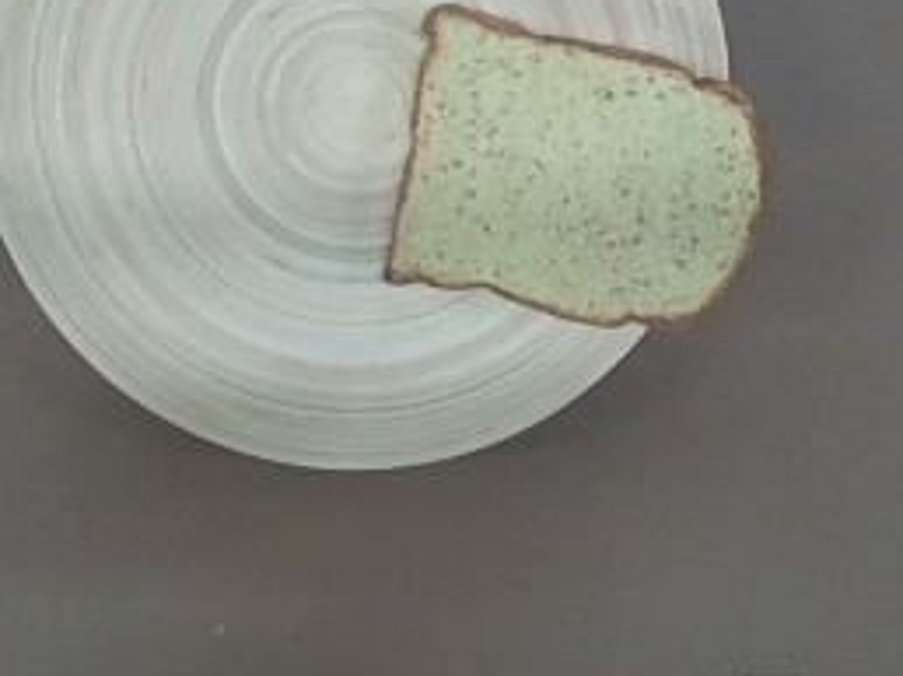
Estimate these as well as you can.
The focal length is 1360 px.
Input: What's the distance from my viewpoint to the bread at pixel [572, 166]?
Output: About 53.8 cm.
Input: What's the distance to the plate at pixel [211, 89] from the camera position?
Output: About 56.3 cm from the camera.
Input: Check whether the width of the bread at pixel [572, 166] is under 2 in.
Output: No
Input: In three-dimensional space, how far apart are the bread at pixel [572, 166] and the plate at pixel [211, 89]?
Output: Best guess: 15.2 cm.
